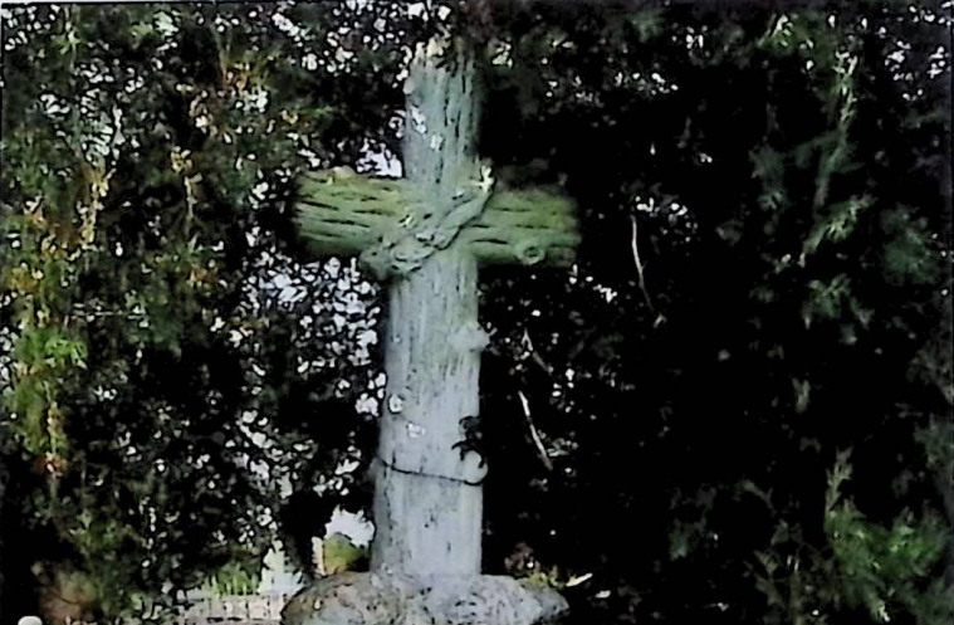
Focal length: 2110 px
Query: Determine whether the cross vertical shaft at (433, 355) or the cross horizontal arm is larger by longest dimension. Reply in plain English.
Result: The cross vertical shaft is bigger in reality.
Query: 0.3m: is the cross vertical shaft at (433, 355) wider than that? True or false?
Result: False.
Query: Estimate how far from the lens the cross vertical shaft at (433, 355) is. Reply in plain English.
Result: It's roughly 4.39m from the lens.
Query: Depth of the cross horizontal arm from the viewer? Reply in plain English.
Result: It's 4.41m away.
